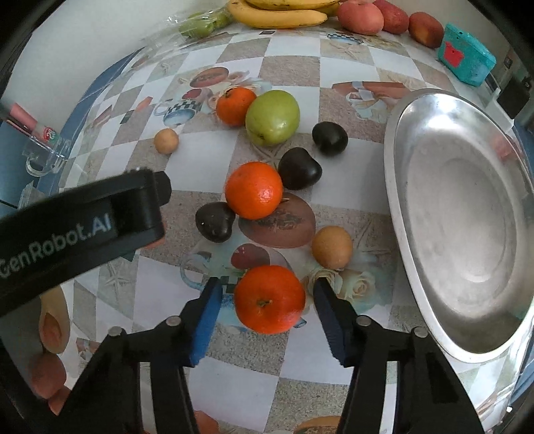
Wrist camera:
Ignore everything else; how wide is the small brown fruit? Use a full sentence. Answer: To fit around the small brown fruit, the fingers should spread 24 mm.
